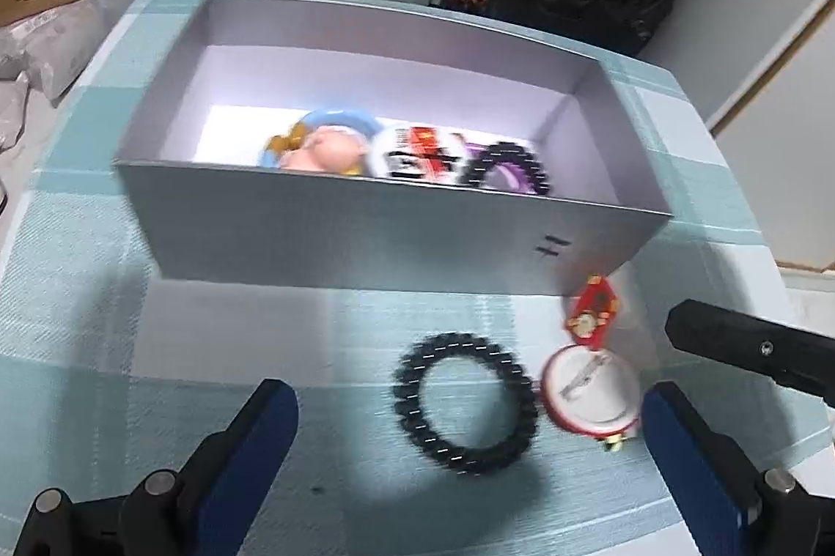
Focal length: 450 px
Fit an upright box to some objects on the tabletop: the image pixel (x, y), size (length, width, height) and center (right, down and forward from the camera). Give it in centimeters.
1. red charm: [594, 310], [2.3, 1.5, 2.0], [7.1, 1.6, 17.6] cm

